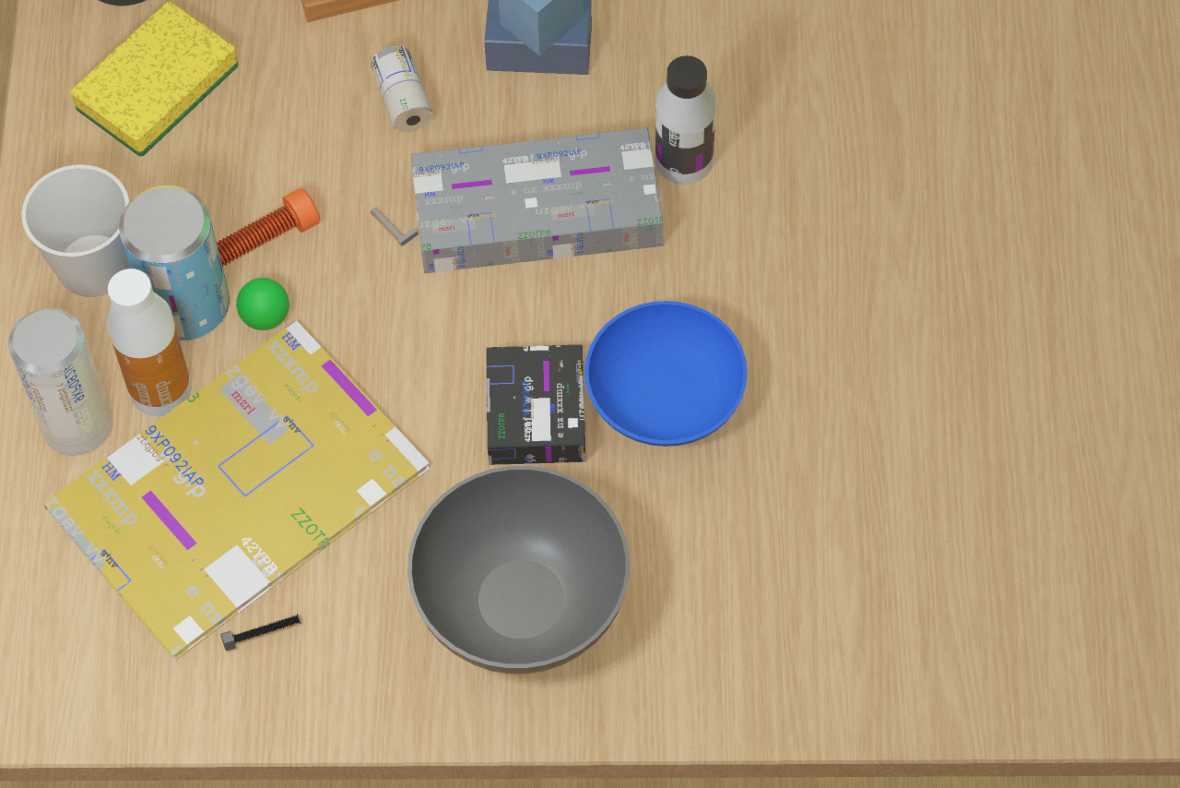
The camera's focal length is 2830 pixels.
[request] Depth of pixel column 722, row 40 from the viewer? (in m)
[reply] 2.3
[request] Tell me the distance from the camera to the cup located at column 78, row 226. (in m)
[reply] 2.2
[request] The bowl located at column 666, row 373 — depth? (in m)
[reply] 2.1
